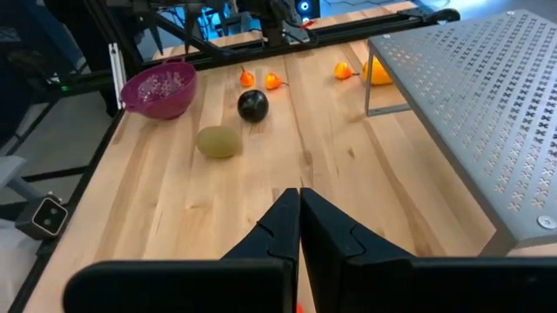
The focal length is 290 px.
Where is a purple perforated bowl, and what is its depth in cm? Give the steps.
Position in the image: (165, 103)
Edges: (123, 89), (196, 89)
Size in the image = 196 - 123 = 73 px
Actual size ≈ 14.6 cm
Distance from the camera = focal length × actual size / size in the image = 290 × 14.6 / 73 = 58.0 cm
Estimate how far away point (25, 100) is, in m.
2.409
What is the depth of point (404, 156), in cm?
41.6
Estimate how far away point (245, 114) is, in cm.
51.2
